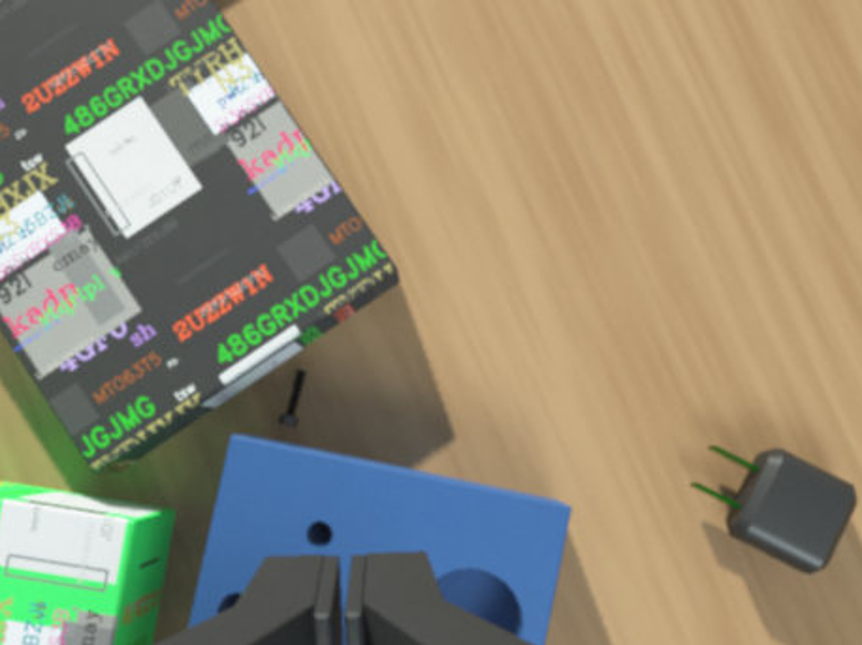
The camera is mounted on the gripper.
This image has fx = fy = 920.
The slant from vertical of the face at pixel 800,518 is 90°.
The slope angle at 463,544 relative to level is 0°.
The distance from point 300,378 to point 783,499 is 152 mm.
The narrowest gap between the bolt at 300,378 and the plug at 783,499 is 124 mm.
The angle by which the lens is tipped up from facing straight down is 7°.
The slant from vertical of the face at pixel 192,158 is 90°.
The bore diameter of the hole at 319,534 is 8 mm.
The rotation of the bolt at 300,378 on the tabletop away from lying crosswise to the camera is 76°.
